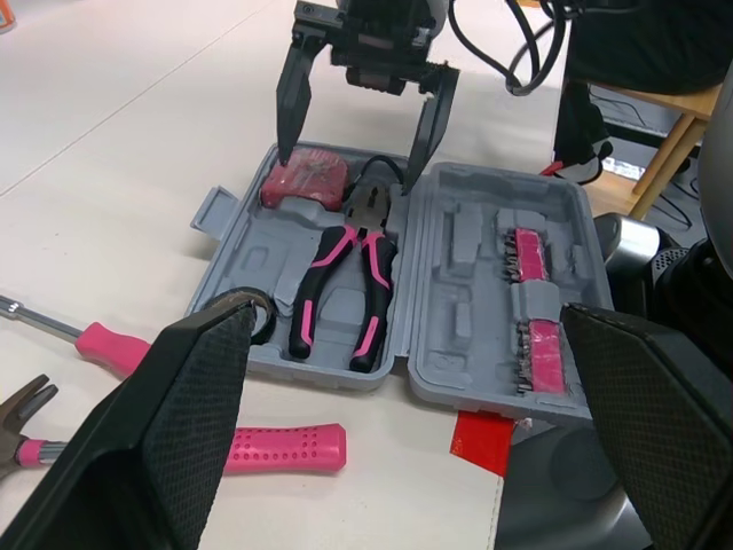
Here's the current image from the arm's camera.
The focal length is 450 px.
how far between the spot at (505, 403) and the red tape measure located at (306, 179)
211 mm

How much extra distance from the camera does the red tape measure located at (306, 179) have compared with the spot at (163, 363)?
273 mm

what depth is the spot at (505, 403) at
230 mm

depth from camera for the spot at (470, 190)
351 mm

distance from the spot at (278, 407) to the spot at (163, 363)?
183 mm

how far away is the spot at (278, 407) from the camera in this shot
241 mm

